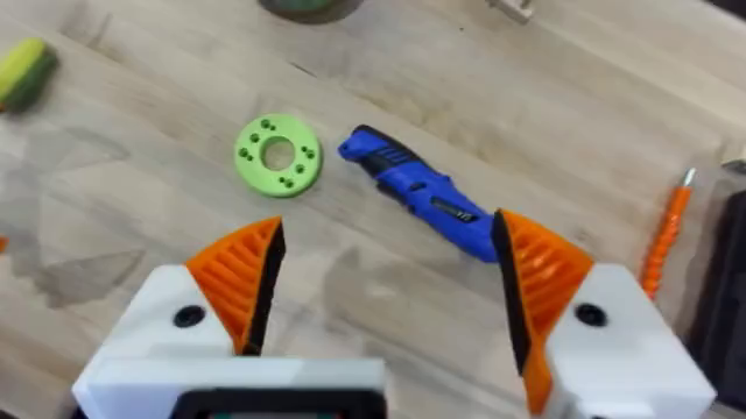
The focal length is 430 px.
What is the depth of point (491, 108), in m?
0.489
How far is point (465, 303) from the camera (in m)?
0.456
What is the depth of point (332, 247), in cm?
45.6
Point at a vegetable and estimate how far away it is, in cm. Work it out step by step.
Location: (23, 70)
Edges: (29, 37), (29, 107)
Span in pixels = 107 − 37 = 70 px
True span ≈ 7.1 cm
Distance from the camera = focal length × true span ÷ span in pixels = 430 × 7.1 ÷ 70 = 43.6 cm
